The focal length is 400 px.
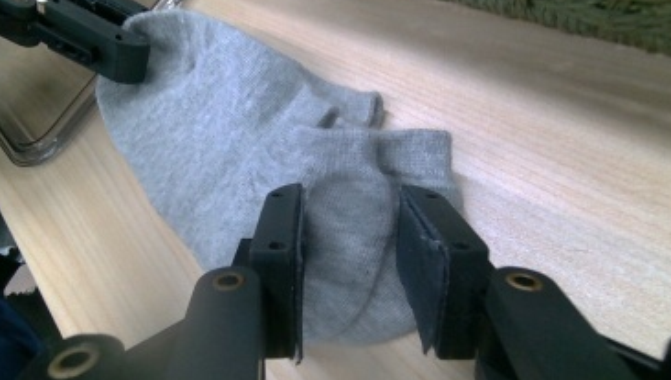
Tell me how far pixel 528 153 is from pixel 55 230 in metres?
0.208

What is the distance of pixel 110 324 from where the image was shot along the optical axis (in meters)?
0.154

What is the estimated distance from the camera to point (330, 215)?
0.102 meters

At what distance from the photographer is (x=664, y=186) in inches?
4.10

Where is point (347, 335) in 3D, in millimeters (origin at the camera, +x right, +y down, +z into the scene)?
(3, 39, 106)

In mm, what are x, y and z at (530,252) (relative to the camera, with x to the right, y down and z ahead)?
(52, 17, 110)

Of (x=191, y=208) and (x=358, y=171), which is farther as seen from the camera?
(x=191, y=208)

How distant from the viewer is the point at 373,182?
0.103 m

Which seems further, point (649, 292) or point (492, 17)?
point (492, 17)

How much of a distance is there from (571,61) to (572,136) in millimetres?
26

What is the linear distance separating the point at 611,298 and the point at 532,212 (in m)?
0.027

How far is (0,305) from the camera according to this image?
299 mm

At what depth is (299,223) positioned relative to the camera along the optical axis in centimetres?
8.4

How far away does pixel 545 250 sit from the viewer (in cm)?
10.8

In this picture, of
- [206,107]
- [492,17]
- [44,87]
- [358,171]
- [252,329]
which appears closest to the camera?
[252,329]

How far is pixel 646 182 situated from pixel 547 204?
2.3cm

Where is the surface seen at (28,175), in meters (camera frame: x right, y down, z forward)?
(-0.172, -0.008, 0.214)

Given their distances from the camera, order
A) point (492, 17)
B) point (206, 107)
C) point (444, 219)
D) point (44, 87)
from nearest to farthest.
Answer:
point (444, 219), point (492, 17), point (206, 107), point (44, 87)

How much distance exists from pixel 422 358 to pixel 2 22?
0.188 m

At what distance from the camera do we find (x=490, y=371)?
67mm

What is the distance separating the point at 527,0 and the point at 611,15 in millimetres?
24

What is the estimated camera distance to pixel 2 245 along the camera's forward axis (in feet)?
3.996
